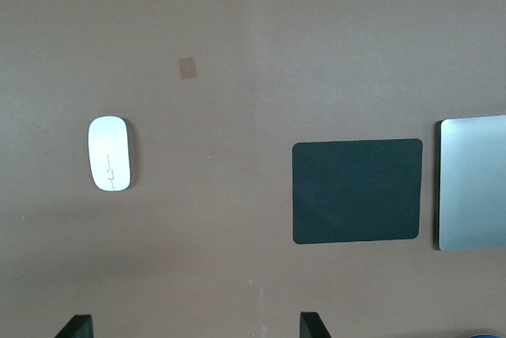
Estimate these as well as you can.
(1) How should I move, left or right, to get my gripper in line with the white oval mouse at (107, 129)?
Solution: Left.
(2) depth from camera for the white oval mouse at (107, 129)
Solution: 0.520 m.
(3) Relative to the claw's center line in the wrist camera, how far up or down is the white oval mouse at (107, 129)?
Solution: Up 0.116 m.
